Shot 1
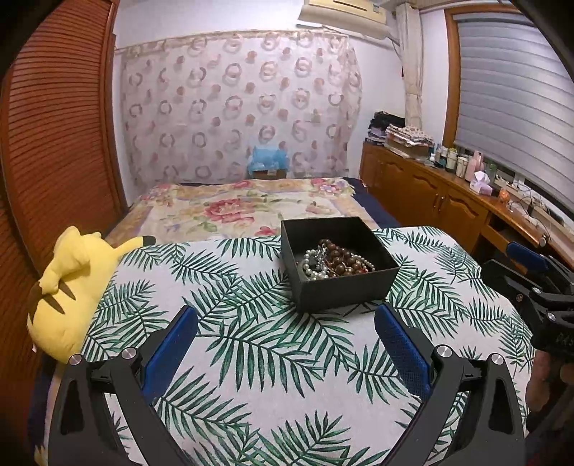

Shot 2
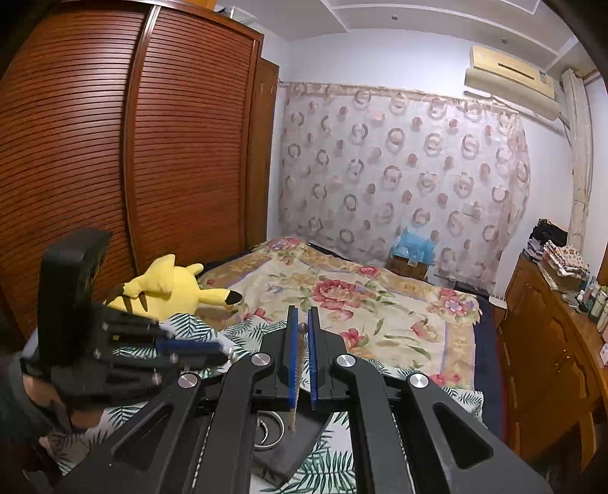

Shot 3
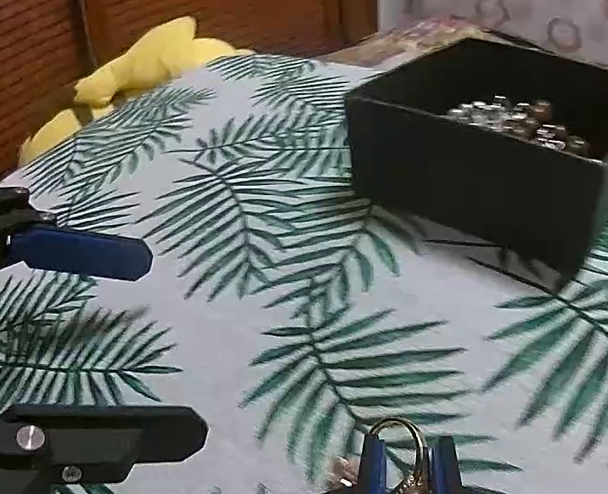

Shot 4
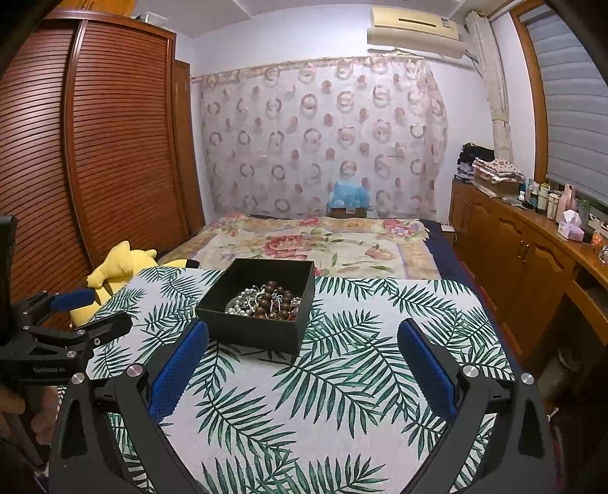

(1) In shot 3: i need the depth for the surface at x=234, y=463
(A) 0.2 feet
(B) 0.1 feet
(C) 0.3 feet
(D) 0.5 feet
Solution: D
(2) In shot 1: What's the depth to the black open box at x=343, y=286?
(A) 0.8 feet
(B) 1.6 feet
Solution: A
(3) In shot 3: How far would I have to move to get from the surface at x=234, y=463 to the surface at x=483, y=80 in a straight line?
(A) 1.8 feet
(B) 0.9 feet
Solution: B
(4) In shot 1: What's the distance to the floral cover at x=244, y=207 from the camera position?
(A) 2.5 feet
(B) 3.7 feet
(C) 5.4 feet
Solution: B
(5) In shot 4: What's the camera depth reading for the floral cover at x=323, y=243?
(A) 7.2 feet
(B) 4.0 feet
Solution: B
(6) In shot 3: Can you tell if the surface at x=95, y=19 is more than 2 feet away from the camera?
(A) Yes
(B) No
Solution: A
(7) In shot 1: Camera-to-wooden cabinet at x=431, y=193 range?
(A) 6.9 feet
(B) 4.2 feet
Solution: B
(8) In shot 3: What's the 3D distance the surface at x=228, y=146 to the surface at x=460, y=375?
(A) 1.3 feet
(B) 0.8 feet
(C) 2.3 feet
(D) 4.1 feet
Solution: B
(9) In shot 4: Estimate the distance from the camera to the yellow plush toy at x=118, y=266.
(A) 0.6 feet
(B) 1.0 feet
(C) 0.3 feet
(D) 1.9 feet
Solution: D
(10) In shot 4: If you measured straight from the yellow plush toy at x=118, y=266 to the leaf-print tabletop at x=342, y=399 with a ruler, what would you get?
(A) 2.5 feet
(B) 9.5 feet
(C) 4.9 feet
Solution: A
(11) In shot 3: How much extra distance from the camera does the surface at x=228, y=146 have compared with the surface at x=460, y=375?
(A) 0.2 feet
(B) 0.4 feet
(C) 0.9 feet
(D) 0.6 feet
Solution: D
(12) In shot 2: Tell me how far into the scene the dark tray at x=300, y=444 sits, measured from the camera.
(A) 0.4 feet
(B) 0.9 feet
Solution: B
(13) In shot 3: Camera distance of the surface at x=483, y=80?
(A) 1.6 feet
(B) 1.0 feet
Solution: B
